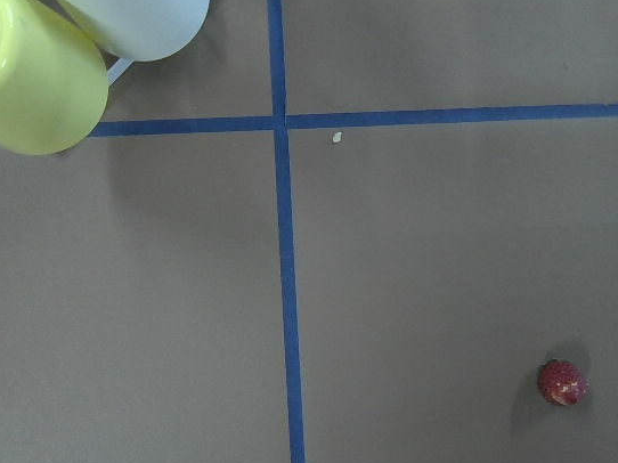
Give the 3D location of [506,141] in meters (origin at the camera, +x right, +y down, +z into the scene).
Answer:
(0.141, -0.064, 0.374)

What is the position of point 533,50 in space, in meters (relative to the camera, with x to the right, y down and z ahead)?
(0.160, -0.129, 0.376)

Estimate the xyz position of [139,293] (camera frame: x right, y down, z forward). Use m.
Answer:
(-0.115, 0.042, 0.365)

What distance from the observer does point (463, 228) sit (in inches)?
14.68

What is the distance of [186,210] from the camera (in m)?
0.367

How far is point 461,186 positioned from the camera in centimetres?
37.3

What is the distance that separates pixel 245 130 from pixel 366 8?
120 mm

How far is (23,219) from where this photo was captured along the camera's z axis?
36.3 centimetres

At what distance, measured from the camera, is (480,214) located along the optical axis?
373 millimetres

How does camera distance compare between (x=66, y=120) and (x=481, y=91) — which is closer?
(x=66, y=120)

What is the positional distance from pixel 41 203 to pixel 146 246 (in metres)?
0.075

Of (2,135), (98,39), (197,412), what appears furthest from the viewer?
(197,412)

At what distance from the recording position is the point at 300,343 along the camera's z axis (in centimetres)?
36.9

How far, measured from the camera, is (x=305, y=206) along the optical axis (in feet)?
1.212

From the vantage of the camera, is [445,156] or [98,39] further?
[445,156]

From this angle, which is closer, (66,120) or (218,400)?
(66,120)

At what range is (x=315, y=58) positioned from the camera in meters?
0.371

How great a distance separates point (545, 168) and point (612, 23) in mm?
116

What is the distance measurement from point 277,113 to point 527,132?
0.178 metres

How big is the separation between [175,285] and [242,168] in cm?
9.3

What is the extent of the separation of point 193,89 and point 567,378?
319 millimetres

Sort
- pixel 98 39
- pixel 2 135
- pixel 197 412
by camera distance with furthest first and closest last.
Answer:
1. pixel 197 412
2. pixel 98 39
3. pixel 2 135

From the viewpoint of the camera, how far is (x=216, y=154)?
1.206ft
